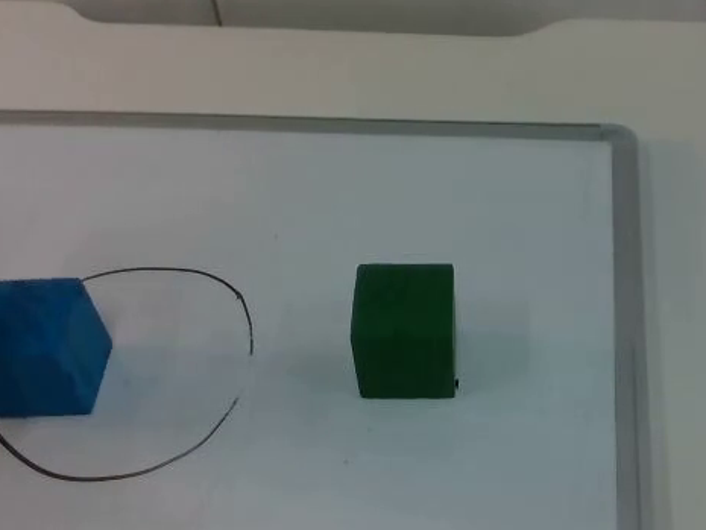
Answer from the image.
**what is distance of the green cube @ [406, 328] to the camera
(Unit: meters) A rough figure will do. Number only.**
0.43

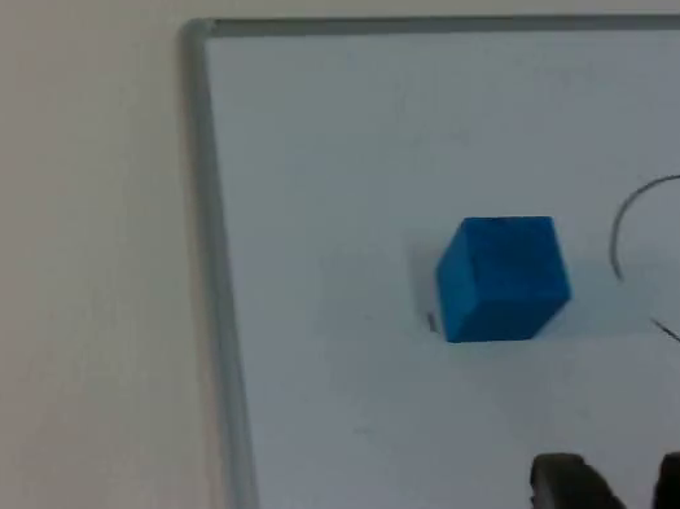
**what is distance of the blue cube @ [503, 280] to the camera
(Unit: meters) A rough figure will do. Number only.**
0.40

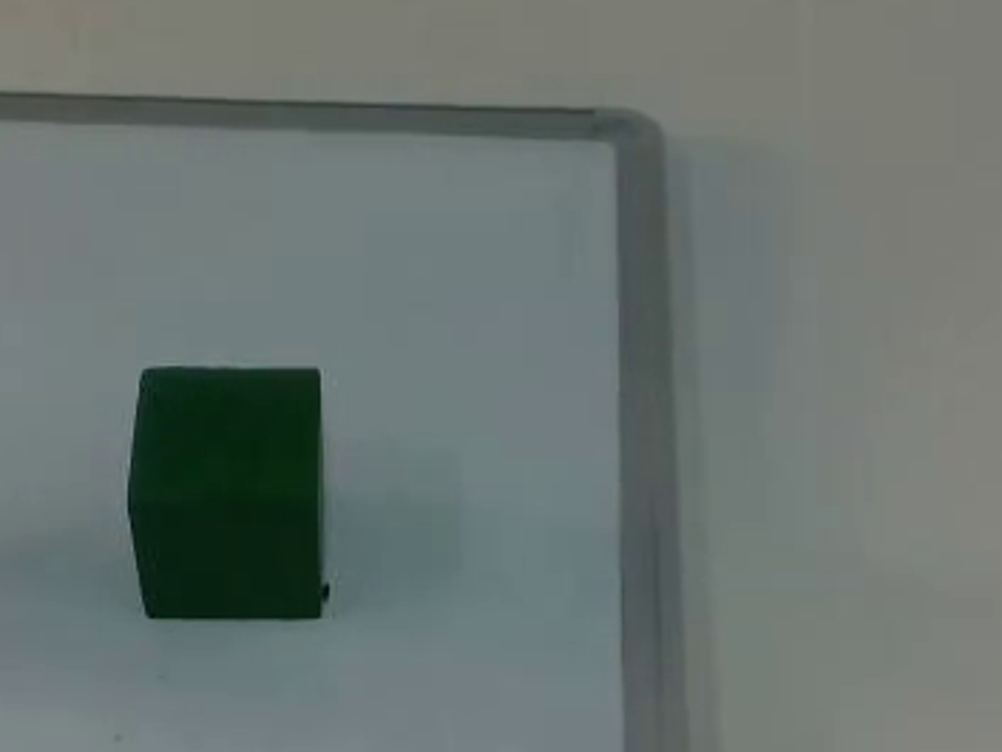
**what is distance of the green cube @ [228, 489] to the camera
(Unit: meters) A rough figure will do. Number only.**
0.43

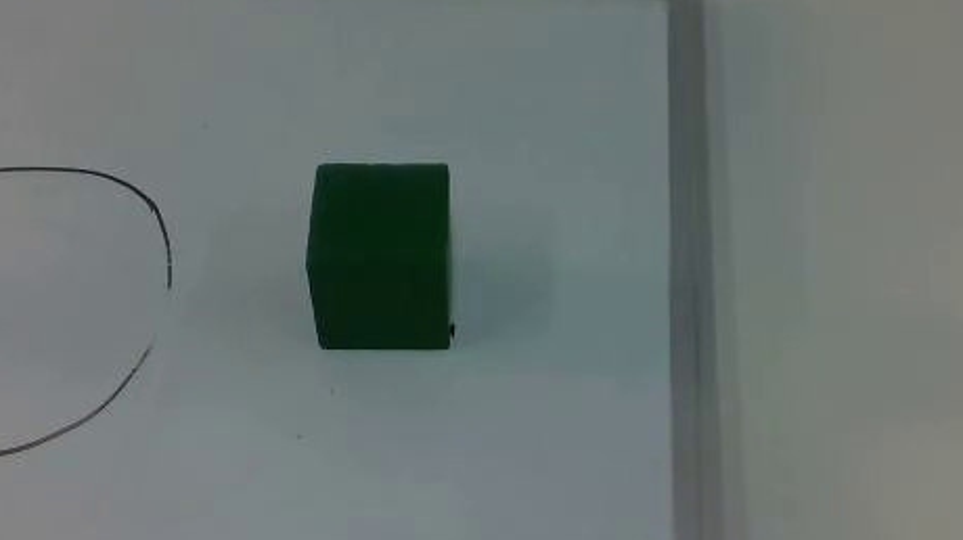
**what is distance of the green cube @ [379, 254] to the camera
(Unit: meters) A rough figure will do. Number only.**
0.43

